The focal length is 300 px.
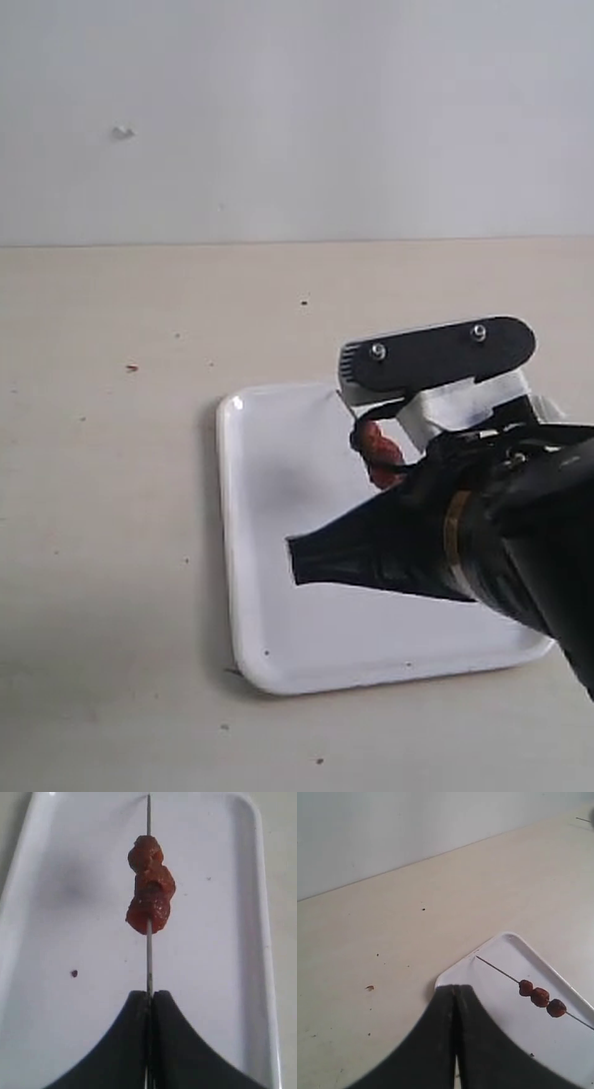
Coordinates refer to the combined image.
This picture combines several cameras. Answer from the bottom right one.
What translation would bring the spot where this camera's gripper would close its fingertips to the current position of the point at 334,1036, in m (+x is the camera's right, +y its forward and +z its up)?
(-0.153, 0.304, -0.103)

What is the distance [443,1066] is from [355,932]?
1.541ft

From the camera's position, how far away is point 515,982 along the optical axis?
1.669ft

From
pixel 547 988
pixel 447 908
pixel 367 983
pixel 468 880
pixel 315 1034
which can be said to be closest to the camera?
pixel 315 1034

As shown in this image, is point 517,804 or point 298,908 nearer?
point 298,908

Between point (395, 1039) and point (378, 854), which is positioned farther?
point (378, 854)

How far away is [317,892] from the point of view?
53.6cm

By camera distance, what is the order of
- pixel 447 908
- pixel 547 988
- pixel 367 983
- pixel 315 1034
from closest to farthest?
pixel 315 1034, pixel 367 983, pixel 547 988, pixel 447 908

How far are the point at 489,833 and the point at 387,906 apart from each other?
0.301 m

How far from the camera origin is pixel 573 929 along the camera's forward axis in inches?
23.13

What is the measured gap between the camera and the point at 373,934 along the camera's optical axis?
0.514 meters

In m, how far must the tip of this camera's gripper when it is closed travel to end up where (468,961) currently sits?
0.394

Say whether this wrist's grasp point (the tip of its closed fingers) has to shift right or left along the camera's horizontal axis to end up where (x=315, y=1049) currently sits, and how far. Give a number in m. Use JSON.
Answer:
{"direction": "left", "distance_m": 0.174}

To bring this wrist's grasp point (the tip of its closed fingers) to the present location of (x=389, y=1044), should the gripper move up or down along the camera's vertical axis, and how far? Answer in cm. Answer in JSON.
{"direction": "down", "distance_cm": 11.6}

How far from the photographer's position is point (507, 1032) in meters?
0.464

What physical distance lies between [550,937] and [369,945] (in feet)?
1.073

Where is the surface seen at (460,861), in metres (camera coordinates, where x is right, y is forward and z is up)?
(0.031, 0.637, 0.167)

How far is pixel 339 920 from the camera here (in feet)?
1.699

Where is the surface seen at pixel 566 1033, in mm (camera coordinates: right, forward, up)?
(187, 477, -143)

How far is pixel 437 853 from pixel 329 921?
0.261 metres

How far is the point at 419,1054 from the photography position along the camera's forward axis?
0.073 meters

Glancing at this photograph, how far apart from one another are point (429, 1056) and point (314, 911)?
504 mm

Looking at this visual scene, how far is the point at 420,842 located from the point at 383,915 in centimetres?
16.0

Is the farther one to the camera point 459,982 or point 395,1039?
point 459,982

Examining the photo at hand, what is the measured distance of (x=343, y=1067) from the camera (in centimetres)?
40.8

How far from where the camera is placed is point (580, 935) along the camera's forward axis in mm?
582

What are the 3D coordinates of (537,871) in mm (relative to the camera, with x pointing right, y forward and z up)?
(200, 657, 151)
